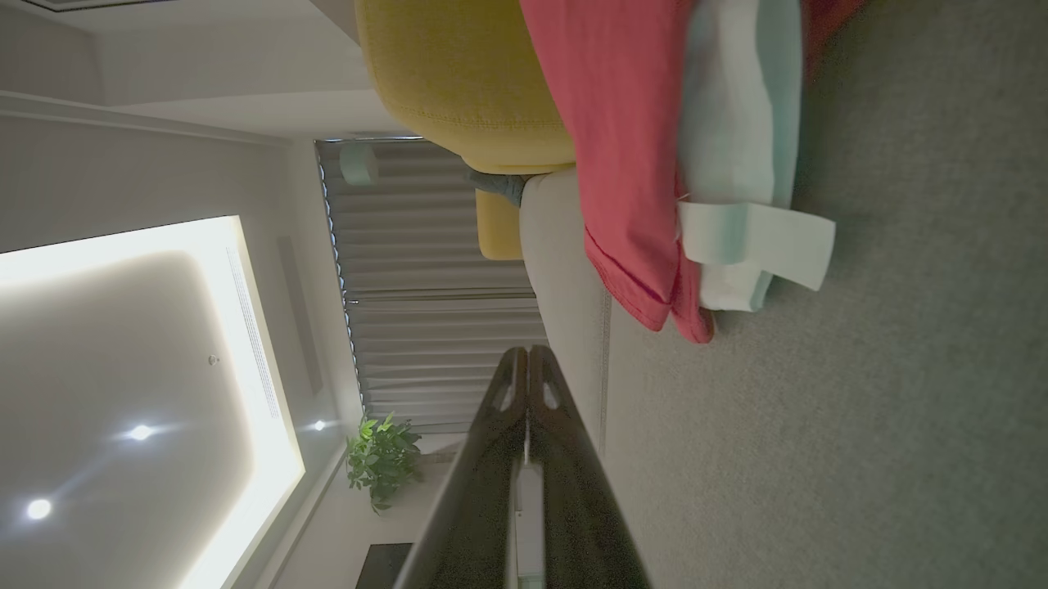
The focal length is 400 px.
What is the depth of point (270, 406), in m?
3.300
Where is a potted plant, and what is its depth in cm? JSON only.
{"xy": [377, 457], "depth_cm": 352.4}
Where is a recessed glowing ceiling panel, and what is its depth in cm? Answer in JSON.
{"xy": [139, 351], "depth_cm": 215.1}
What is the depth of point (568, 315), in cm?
81.3
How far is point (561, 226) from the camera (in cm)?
91.9
